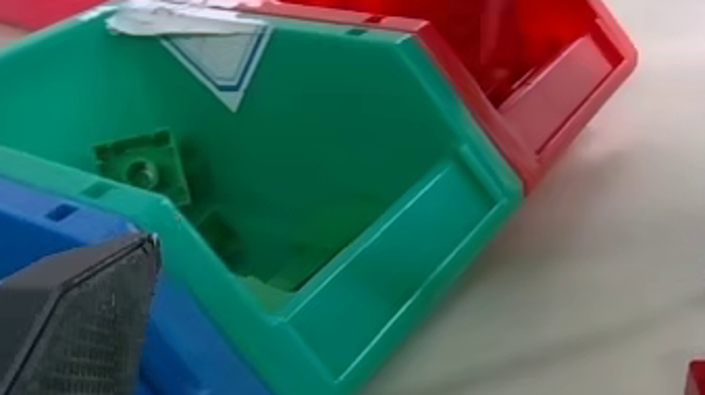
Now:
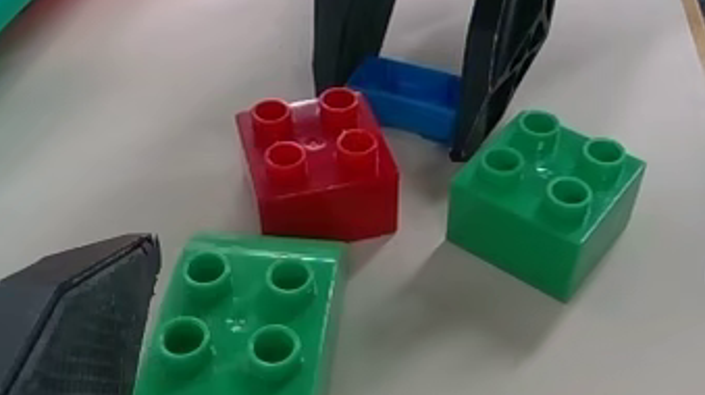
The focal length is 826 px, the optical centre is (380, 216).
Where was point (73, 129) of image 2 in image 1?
[519, 341]
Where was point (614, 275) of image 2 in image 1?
out of view
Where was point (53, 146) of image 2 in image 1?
[501, 353]
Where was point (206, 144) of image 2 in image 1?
[640, 376]
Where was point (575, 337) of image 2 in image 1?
out of view
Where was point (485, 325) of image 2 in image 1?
out of view
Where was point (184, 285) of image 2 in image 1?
out of view
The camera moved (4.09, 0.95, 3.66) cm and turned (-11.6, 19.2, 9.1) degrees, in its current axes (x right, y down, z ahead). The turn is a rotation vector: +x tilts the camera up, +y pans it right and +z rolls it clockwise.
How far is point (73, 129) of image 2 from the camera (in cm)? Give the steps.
Same point in image 1: (519, 341)
Lens distortion: small
With the camera's turn undone = (519, 341) rotated by (11.6, -19.2, -9.1) degrees = (244, 171)
Disparity in x = 244 - 73 = 171 px
Pixels from centre = 244 - 380 = -136 px
Depth = (focal length · move right - pixels from centre · move ahead) / disparity = (826 · 4.09 - (-136) · 3.66) / 171 = (3378.34 - (-497.76)) / 171 = 3876.1 / 171 = 22.7 cm
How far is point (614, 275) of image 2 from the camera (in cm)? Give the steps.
Same point in image 1: out of view, so can't triangulate
Estimated depth ≈ 18.6 cm
